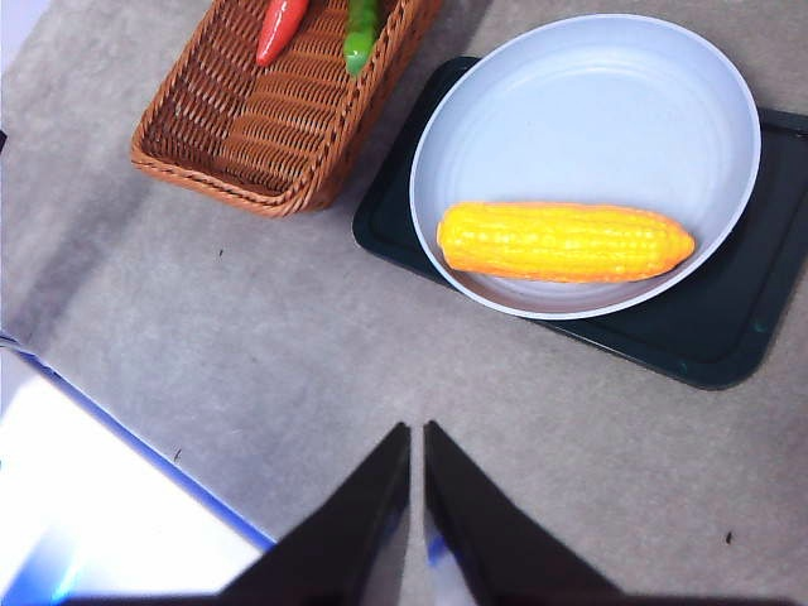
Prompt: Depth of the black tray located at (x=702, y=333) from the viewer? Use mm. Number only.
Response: 298

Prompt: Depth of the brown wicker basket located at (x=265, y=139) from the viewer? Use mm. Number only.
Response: 469

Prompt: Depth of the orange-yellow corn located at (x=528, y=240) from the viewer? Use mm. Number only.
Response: 307

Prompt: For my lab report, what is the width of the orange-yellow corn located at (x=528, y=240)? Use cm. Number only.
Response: 4.2

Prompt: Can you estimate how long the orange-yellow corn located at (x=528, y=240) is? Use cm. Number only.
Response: 13.3

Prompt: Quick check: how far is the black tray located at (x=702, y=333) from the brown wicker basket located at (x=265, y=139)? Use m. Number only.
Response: 0.355

